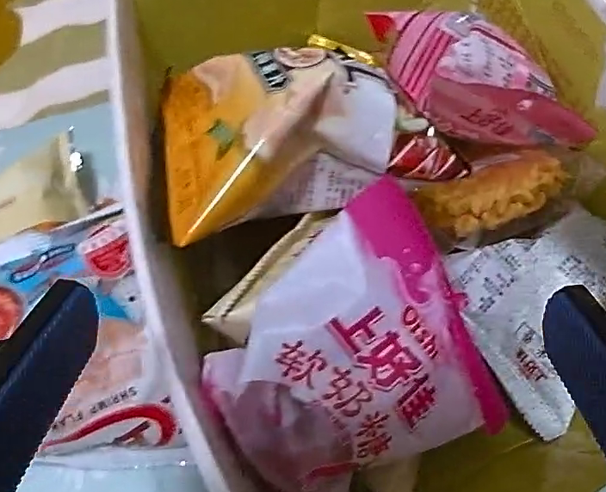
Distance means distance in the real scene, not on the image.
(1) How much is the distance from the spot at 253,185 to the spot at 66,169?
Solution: 6.0 inches.
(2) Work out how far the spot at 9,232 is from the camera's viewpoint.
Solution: 9.6 inches.
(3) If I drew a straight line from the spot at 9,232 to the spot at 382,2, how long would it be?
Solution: 10.9 inches.
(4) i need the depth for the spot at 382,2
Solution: 13.0 inches.
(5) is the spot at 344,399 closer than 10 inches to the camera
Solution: Yes.
